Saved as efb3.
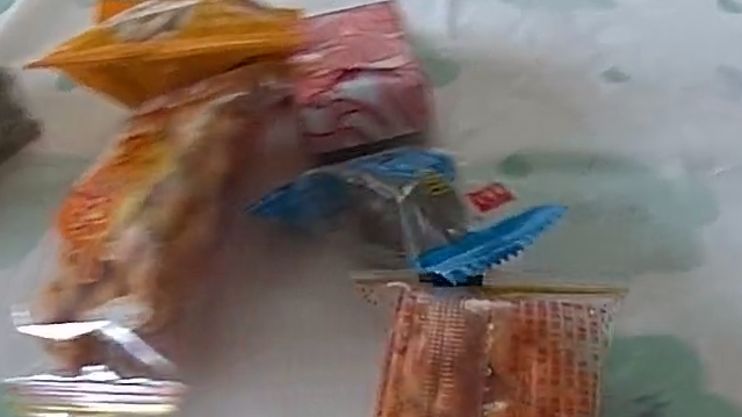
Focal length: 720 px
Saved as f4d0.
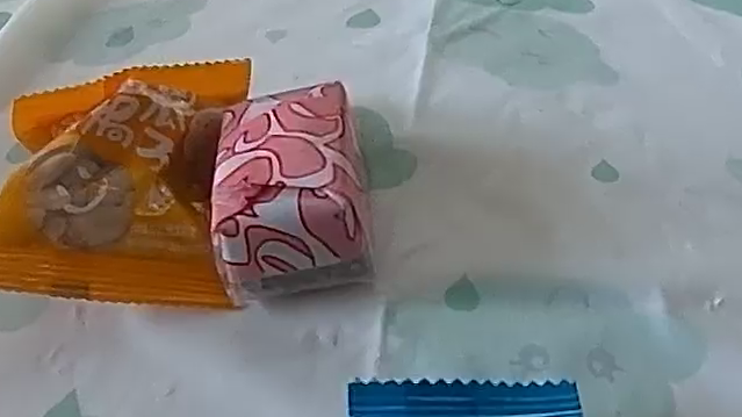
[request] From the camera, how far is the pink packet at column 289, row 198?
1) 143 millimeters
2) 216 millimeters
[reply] 1
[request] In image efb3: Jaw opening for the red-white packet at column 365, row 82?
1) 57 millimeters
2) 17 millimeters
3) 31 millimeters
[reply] 3
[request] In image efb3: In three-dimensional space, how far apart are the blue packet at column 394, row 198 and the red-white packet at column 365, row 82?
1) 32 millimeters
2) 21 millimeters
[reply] 1
